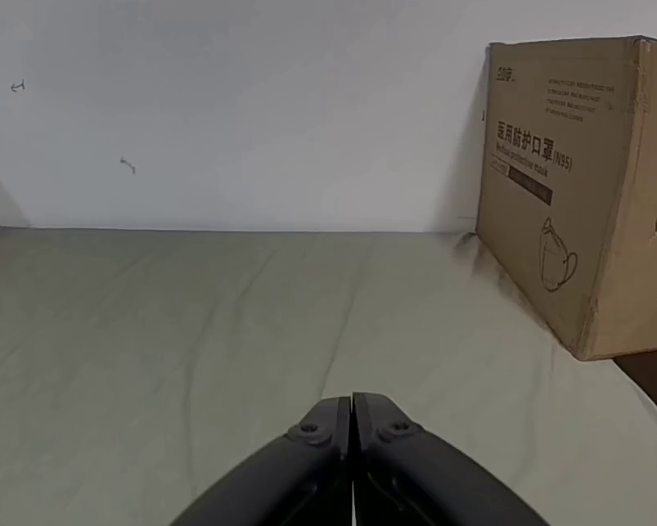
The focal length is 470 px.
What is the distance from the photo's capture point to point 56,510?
1.311ft

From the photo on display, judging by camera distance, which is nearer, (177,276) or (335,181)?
(177,276)

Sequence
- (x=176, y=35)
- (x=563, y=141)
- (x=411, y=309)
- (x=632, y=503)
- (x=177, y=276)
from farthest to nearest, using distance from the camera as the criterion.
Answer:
1. (x=176, y=35)
2. (x=177, y=276)
3. (x=411, y=309)
4. (x=563, y=141)
5. (x=632, y=503)

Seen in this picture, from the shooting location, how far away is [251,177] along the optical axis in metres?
1.139

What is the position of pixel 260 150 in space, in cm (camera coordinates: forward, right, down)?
(111.2, -16.9, -27.2)

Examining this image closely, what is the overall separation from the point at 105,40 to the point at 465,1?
35.45 inches

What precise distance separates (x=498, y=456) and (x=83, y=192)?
114.8 centimetres

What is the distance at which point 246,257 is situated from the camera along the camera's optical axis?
1018 millimetres

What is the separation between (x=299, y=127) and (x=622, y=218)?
76.5cm

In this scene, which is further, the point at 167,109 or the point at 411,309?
the point at 167,109

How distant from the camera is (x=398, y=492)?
7.9cm

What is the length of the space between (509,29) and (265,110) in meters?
0.643

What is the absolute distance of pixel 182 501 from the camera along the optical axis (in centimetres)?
43.6

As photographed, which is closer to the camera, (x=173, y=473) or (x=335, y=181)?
(x=173, y=473)

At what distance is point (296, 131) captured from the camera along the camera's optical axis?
1.094 m

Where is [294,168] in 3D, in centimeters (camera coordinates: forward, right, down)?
(113.2, -8.6, -23.3)

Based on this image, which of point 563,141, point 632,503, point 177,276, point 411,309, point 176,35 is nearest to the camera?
point 632,503

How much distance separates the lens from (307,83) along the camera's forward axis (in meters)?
1.048

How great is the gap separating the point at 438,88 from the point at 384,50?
163 mm

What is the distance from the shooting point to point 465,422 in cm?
55.2

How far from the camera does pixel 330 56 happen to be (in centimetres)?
102.1

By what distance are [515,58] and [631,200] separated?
486 mm

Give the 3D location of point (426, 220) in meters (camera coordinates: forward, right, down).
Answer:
(1.198, 0.257, -0.109)
